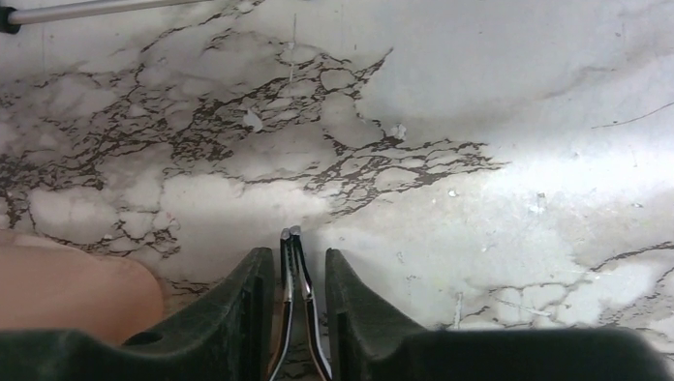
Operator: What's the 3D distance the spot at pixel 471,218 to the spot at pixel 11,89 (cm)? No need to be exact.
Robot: About 20 cm.
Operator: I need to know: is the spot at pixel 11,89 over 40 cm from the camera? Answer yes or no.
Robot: No.
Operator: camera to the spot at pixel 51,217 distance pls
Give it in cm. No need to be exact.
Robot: About 16 cm.
